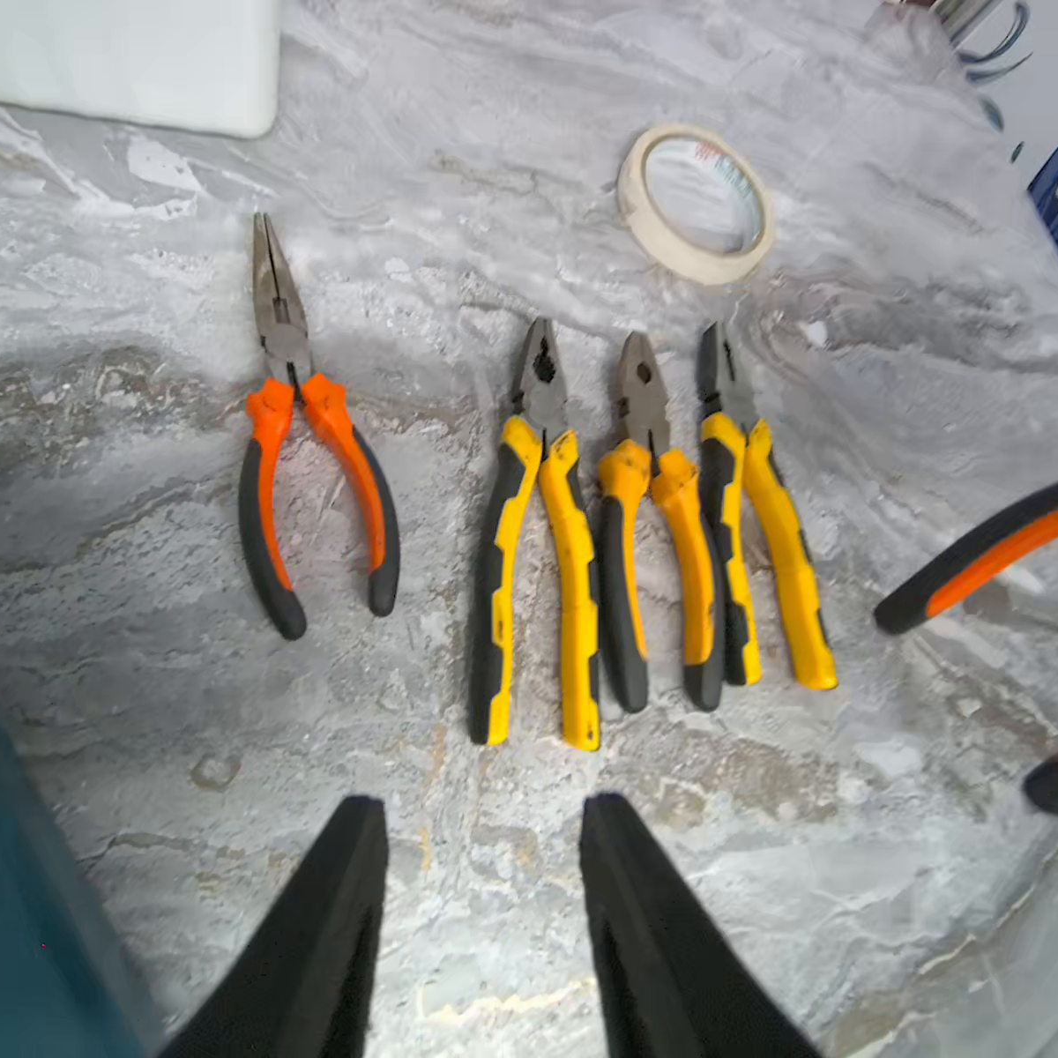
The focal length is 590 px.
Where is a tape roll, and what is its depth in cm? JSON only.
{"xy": [694, 145], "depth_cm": 36.2}
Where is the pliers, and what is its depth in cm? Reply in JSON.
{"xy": [294, 383], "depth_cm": 23.4}
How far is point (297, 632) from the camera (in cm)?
20.7
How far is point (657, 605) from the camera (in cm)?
26.5
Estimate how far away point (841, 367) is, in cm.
35.1
